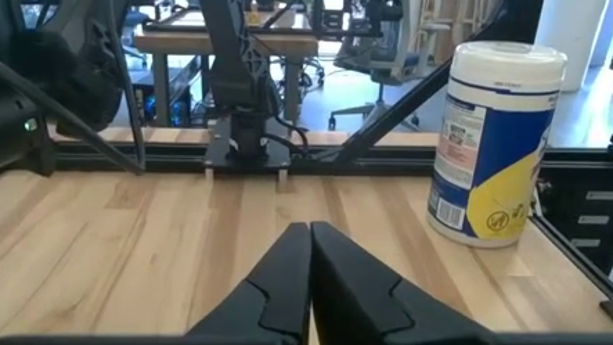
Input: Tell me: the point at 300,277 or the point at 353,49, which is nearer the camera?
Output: The point at 300,277.
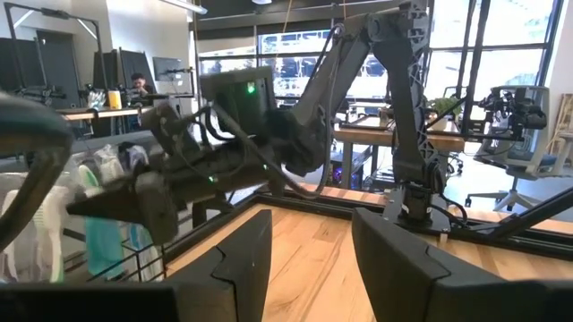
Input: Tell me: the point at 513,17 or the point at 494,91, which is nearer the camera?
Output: The point at 494,91.
